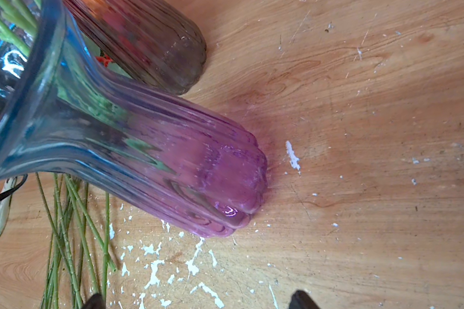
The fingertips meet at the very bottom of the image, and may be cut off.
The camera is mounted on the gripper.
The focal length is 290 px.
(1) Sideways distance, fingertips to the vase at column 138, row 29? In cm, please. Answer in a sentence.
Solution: Laterally, the vase at column 138, row 29 lies away from the gripper tips by 5.9 centimetres left.
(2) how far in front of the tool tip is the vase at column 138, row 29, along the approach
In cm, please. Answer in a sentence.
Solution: Only counting the approach direction, the vase at column 138, row 29 is forward of the fingertip plane by 25.9 centimetres.
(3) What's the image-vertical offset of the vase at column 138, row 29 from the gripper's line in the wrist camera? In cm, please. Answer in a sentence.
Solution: The TCP, moving up or down in the tool frame to center on the vase at column 138, row 29, needs to go 5.1 centimetres up.
